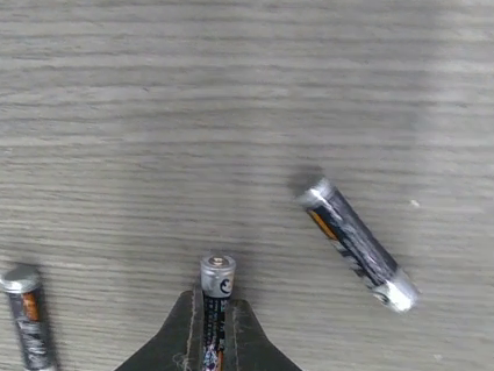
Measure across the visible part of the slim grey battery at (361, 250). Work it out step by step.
Actual size ≈ 4.2 cm
Edge pixels: (310, 186), (409, 308)
Size in pixels = √((409 − 310)² + (308 − 186)²) = 157 px
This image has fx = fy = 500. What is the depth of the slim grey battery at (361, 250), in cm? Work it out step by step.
Depth = focal length × actual size / size in pixels = 500 × 4.2 / 157 = 13.4 cm
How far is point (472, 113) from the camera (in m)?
0.121
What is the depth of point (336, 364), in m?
0.154
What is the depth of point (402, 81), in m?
0.120
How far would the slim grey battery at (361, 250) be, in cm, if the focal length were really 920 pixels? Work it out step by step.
Depth = focal length × actual size / size in pixels = 920 × 4.2 / 157 = 24.6 cm
